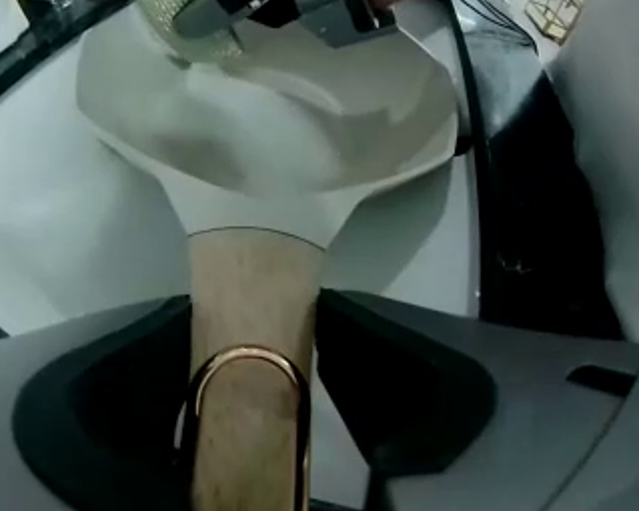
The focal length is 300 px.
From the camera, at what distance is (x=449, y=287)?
0.556ft

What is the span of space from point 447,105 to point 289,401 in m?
0.211

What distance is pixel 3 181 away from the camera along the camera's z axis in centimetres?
13.6

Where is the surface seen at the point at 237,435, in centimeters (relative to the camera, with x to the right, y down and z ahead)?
(-2.0, 5.1, 8.3)

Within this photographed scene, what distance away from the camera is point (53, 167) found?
149 millimetres

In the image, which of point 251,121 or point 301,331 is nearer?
point 301,331

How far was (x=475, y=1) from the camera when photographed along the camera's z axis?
11.00 inches

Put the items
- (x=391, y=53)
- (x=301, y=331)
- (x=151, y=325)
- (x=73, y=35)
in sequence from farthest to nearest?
(x=391, y=53) > (x=73, y=35) > (x=301, y=331) > (x=151, y=325)

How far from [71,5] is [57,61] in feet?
0.214

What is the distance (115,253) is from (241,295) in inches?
4.03

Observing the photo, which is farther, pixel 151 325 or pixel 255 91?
pixel 255 91

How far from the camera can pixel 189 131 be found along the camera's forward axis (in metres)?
0.237

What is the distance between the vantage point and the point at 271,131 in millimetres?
266

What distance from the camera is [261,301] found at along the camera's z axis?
0.101 m

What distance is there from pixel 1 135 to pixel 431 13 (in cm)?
42.6

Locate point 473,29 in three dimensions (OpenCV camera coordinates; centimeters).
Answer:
(16.4, -20.2, 23.5)

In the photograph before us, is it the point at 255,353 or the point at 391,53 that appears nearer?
the point at 255,353

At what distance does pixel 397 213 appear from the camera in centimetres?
18.7

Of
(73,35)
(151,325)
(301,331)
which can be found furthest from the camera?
(73,35)

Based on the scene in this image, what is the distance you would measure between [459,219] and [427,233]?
0.078 feet

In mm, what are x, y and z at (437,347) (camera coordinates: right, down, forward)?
(25, 20, 68)

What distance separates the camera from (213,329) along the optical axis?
94 mm

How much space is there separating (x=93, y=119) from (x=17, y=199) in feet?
0.278
